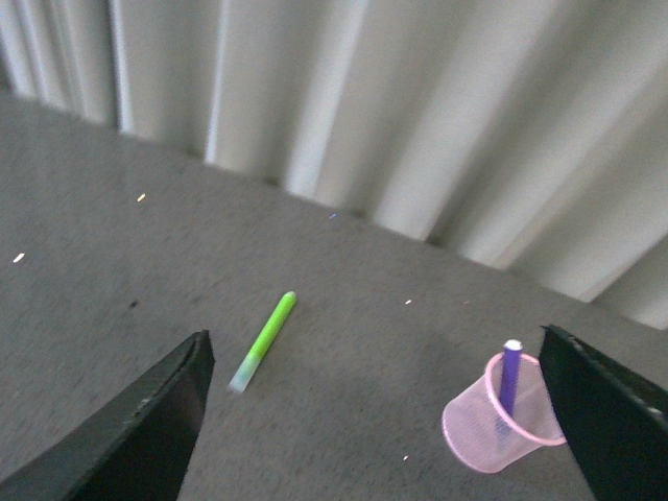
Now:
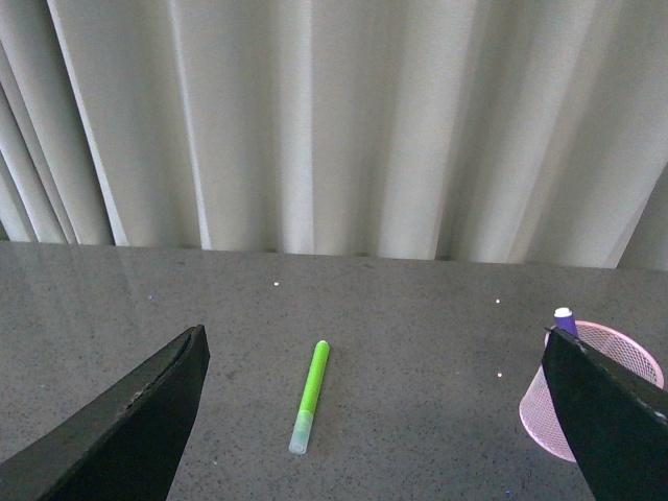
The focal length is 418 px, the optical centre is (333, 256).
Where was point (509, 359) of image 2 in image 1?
[455, 361]
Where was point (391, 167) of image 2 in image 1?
[413, 142]
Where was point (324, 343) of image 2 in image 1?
[292, 295]
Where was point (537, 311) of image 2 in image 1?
[498, 323]
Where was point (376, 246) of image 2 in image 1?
[373, 211]
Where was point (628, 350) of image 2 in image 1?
hidden
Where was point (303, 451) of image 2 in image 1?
[241, 389]
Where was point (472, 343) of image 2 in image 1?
[427, 335]
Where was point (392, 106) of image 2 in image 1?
[434, 82]
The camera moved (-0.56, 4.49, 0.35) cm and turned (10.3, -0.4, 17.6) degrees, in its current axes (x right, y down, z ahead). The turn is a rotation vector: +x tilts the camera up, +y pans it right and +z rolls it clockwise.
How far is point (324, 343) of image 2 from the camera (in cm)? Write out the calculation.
Match in image 1: (292, 295)
Lens distortion: small
Without the rotation = (292, 295) rotated by (-10.3, 0.4, -17.6) degrees = (319, 382)
Shift in y = 382 - 343 = 39 px
Pixels from centre = 382 - 256 = 126 px
Depth = (focal length × move down - pixels from centre × move ahead) / shift = (418 × 4.49 - 126 × 0.35) / 39 = (1876.82 - 44.1) / 39 = 1832.72 / 39 = 47.0 cm
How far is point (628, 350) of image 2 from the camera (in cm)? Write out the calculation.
Match in image 1: hidden, so can't triangulate
Depth ≈ 37.5 cm
